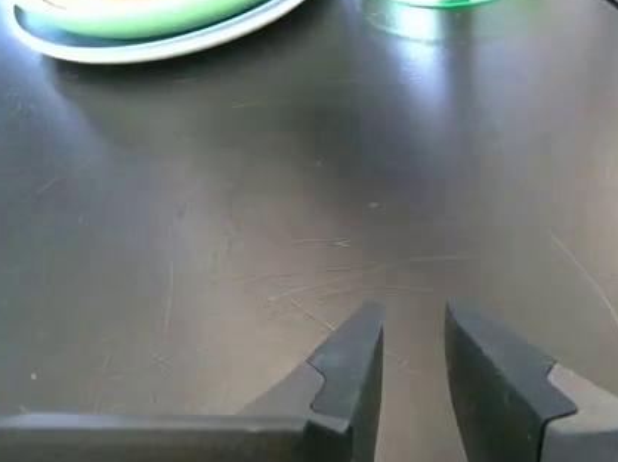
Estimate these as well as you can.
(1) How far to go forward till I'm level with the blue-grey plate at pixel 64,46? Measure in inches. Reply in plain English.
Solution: 10.3 inches from the fingertips.
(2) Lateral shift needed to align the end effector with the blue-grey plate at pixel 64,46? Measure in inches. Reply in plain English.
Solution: I'd say 8.8 inches left.
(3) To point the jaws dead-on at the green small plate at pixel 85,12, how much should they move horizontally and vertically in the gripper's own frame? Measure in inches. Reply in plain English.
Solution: The offset is 7.9 inches left and 3.5 inches up.
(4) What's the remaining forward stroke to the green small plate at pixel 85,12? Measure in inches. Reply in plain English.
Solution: Approx. 10.0 inches.
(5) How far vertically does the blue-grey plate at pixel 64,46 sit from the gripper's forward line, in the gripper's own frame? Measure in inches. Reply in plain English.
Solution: Around 2.7 inches up, I think.
